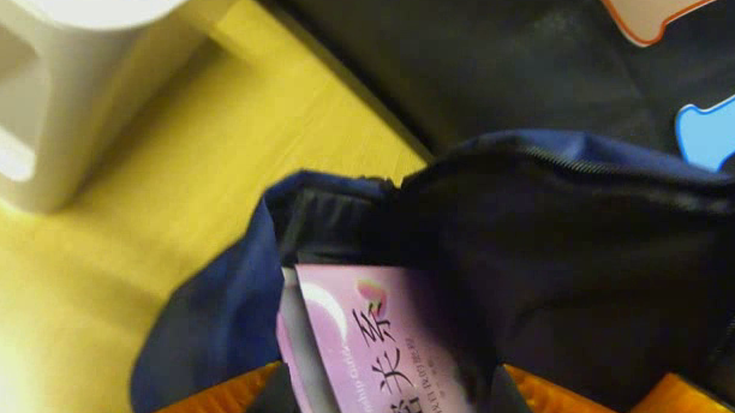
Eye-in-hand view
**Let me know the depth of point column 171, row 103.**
244 mm.

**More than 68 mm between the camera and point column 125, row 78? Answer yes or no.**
Yes.

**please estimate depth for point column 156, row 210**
202 mm.

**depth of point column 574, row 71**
356 mm.

